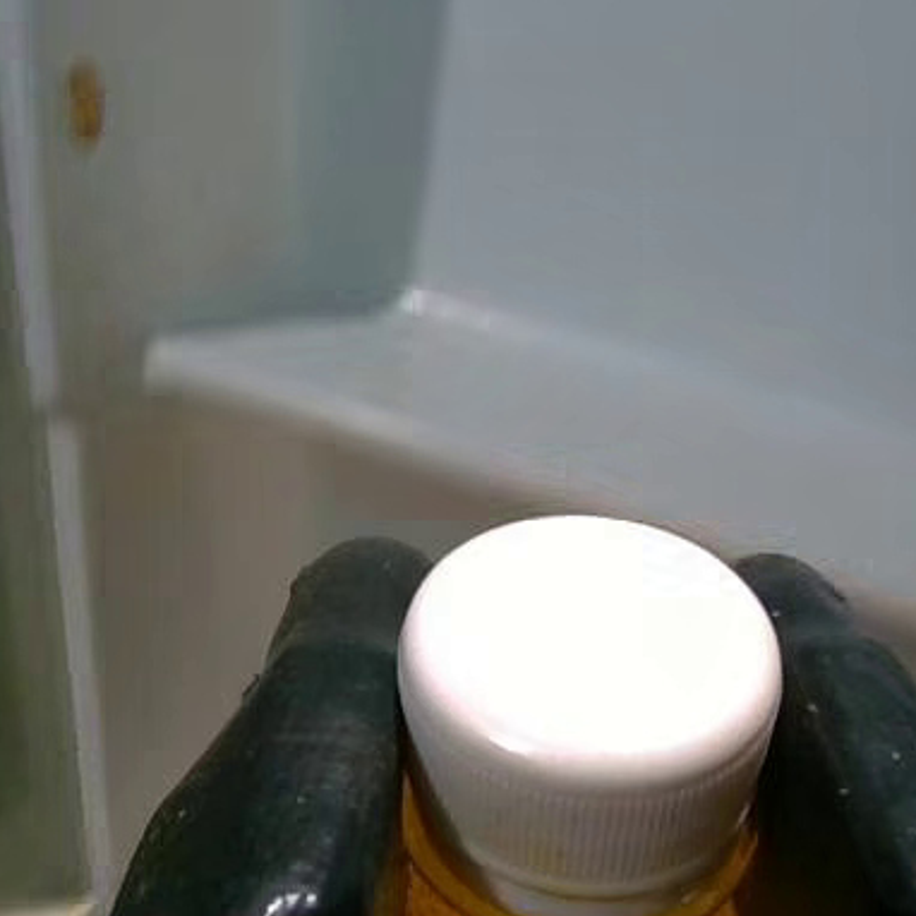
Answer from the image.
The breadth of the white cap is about 2.6 cm.
